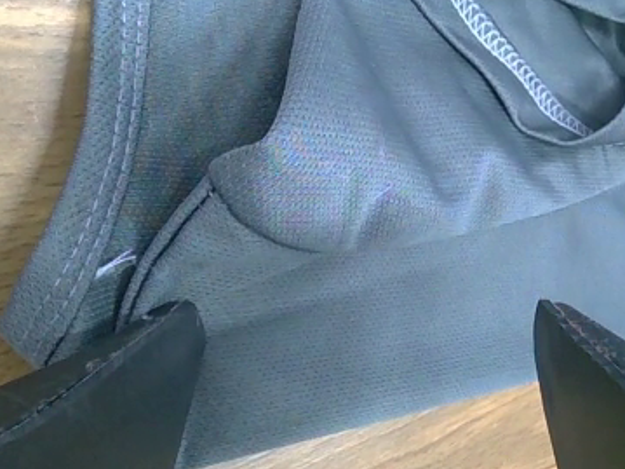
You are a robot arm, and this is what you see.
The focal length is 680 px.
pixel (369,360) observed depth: 7.1 inches.
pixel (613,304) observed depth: 9.1 inches.
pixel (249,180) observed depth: 5.8 inches.
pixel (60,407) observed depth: 3.7 inches.
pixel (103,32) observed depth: 5.6 inches.
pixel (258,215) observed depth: 5.8 inches.
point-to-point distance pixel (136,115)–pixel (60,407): 2.8 inches.
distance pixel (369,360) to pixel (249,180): 2.5 inches.
